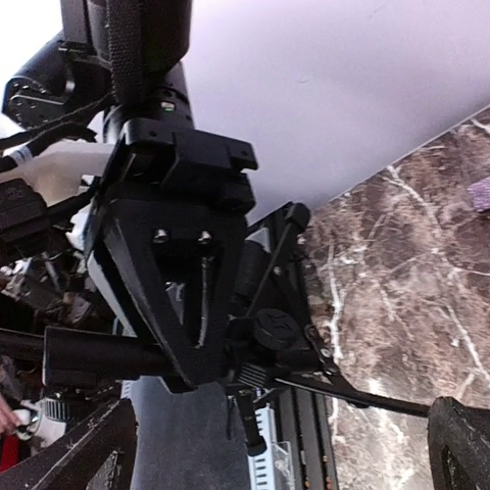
Would lining up on the purple glitter microphone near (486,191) mean heading right? Yes
Looking at this photo, what's the depth of the purple glitter microphone? 37.1 cm
